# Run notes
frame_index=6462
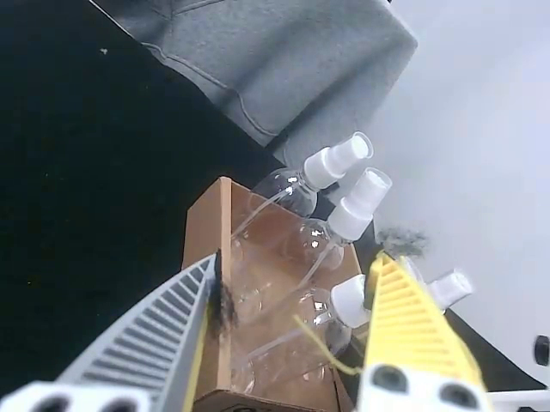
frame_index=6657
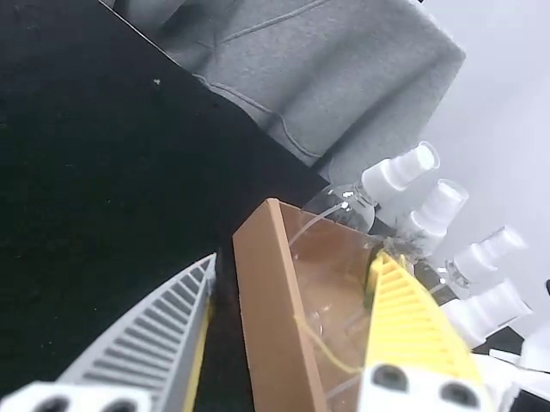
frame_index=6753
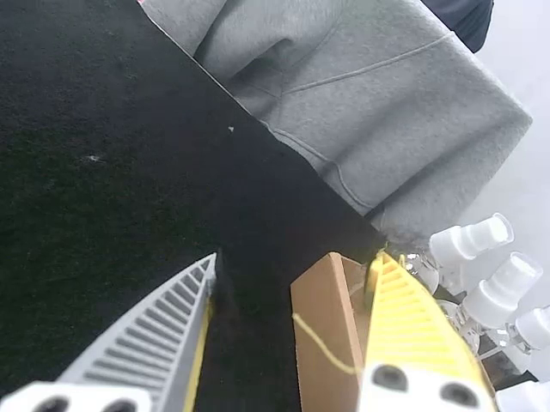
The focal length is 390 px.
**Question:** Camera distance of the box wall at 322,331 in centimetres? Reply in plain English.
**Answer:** I'd estimate 26.3 cm.

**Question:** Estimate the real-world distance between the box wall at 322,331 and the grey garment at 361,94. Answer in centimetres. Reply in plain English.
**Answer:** About 45.2 cm, straight-line.

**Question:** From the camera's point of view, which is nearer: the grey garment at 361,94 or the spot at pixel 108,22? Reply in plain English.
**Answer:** That would be the spot at pixel 108,22.

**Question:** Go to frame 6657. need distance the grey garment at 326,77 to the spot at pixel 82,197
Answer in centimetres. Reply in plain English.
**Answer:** Looks like 47.8 cm.

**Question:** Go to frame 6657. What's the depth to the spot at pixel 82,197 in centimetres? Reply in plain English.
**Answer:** It's 25.4 cm away.

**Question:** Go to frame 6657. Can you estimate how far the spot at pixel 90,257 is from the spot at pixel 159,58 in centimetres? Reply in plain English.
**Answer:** 27.8 cm

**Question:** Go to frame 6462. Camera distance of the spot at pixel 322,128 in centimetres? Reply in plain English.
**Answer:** Looks like 72.9 cm.

